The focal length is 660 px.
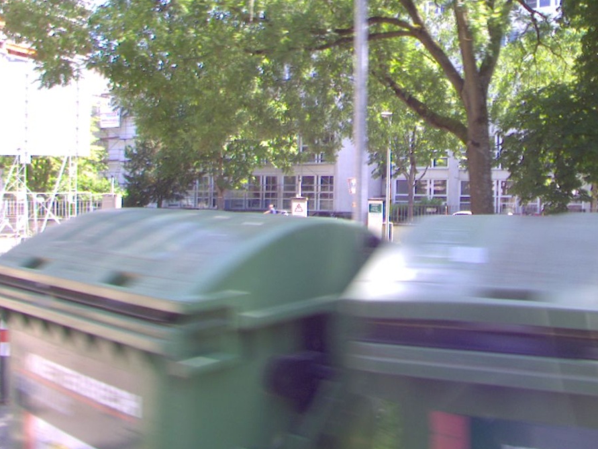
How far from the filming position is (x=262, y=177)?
189ft

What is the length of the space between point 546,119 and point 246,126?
26.8 feet

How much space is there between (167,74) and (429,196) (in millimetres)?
46811

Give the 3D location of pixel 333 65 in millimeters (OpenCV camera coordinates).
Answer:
(742, -3210, 13764)

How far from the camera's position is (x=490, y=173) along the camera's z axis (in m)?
12.1

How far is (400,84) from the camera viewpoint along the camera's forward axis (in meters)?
16.2

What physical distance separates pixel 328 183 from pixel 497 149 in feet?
158

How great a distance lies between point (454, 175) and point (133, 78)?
4768 centimetres

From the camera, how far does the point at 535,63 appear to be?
18.9 metres

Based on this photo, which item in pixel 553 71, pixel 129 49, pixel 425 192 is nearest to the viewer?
pixel 129 49

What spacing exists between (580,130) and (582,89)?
1.86m

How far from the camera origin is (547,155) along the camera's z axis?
17.8 metres

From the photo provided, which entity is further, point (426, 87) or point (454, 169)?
point (454, 169)

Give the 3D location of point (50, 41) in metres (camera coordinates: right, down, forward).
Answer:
(-3.28, -2.36, 9.18)

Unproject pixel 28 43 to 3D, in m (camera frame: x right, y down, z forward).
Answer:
(-3.99, -2.61, 10.30)

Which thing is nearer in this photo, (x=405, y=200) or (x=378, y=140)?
(x=378, y=140)

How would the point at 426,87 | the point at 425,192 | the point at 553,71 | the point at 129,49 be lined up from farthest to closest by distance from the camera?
the point at 425,192 > the point at 553,71 > the point at 426,87 > the point at 129,49

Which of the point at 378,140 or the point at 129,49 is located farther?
the point at 378,140

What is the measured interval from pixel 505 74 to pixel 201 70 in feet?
29.7

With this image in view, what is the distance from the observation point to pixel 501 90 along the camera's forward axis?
745 inches

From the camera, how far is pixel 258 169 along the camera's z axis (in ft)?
189

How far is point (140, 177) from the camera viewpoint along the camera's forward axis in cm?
5145

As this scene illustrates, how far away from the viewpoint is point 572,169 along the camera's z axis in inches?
588
